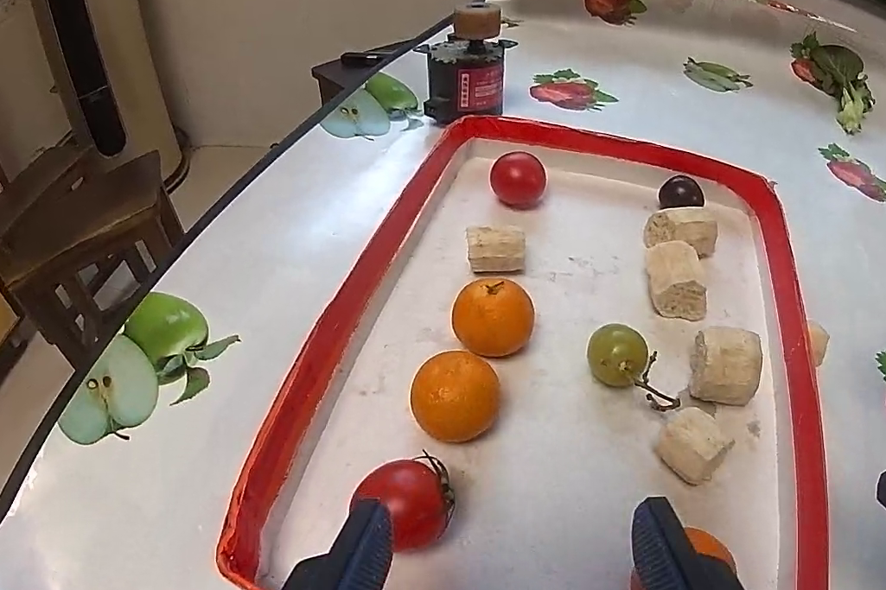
- the orange at column 453, row 396 grip opening (metres): 0.03
- the green grape at column 616, row 353_width (metres): 0.03
- line length the tomato at column 415, row 493 to the green grape at column 616, row 353 (metres): 0.10
- the orange at column 453, row 396 depth estimate (metres): 0.19
